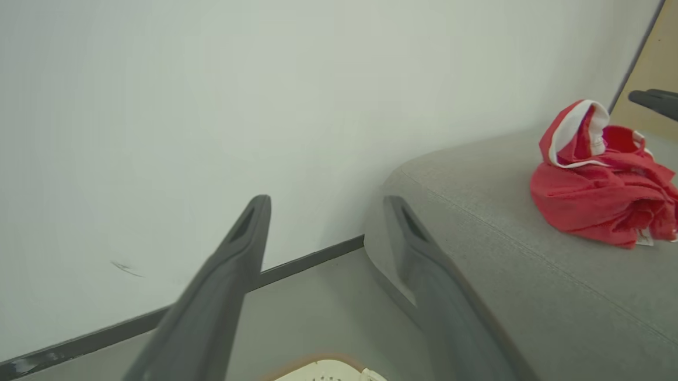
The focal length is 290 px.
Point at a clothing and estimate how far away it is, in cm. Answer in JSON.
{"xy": [596, 200], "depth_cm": 32.4}
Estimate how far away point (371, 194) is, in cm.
72.9
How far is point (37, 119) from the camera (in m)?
0.329
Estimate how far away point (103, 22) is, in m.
0.324
